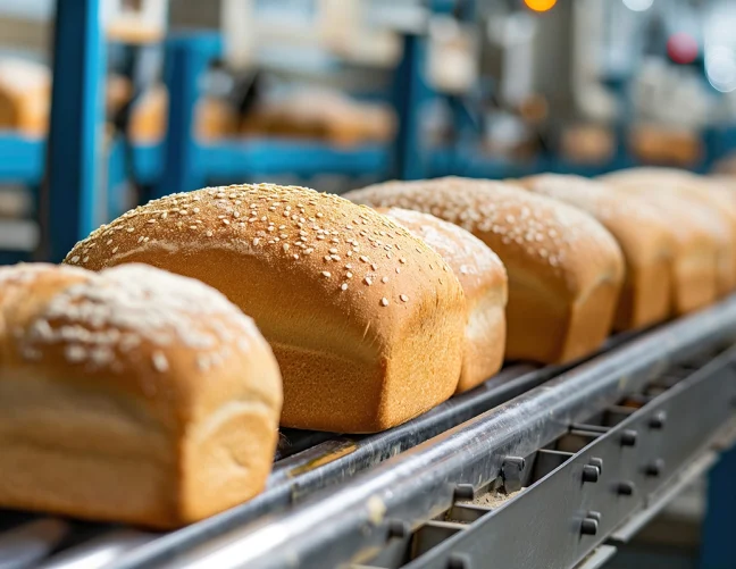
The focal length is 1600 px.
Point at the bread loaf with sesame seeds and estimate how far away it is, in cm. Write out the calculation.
Pixel: (311, 293)
Edges: (138, 208), (458, 375)
Size in the image = √((458 - 138)² + (375 - 208)²) = 361 px
Actual size ≈ 20.0 cm
Depth = focal length · actual size / size in the image = 1600 · 20.0 / 361 = 88.6 cm
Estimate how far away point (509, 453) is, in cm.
91.4
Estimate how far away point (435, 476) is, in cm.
83.6
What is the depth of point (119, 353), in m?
0.740
